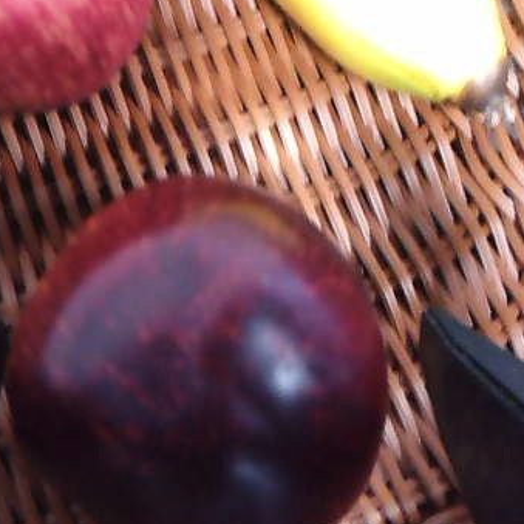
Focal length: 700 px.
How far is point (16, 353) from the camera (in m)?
0.11
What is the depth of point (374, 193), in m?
0.17
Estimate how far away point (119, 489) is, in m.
0.10
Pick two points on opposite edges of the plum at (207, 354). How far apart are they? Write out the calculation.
Actual size ≈ 5.9 cm
Opposite edges: (10, 354), (385, 354)
Apparent size = 385 - 10 = 375 px
